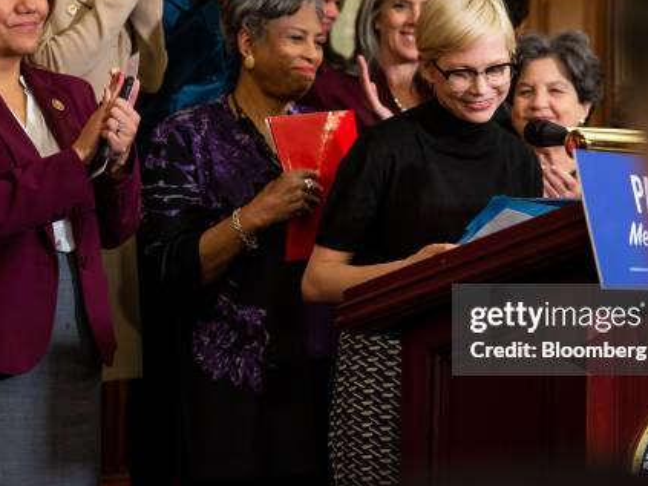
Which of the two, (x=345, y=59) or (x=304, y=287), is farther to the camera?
(x=345, y=59)

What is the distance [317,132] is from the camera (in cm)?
338

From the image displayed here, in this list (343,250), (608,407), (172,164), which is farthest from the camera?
(172,164)

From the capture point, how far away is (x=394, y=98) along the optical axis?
419cm

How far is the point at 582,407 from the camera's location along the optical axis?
82.1 inches

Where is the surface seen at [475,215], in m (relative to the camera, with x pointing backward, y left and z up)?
(-2.95, -0.29, 0.05)

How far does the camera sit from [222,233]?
348 cm

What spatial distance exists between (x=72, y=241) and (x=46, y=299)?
0.15 meters

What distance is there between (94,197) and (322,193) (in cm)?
50

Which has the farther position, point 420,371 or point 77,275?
point 77,275

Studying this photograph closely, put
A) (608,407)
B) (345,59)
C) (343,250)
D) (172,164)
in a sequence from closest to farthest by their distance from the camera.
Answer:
(608,407) → (343,250) → (172,164) → (345,59)

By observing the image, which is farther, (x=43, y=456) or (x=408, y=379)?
(x=43, y=456)

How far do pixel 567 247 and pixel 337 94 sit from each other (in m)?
2.11

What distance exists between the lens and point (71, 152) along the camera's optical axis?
3.10m

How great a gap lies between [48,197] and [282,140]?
57cm

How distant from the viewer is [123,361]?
12.7 ft

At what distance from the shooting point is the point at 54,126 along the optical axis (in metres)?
3.28

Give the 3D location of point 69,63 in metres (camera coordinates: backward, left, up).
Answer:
(-3.81, 0.62, 0.44)

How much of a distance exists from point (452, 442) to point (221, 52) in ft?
7.09

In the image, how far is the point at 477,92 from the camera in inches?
118

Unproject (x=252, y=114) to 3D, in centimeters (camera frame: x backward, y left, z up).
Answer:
(-369, 17, 31)

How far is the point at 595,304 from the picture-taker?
2.08 meters

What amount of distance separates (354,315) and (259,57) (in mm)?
1520
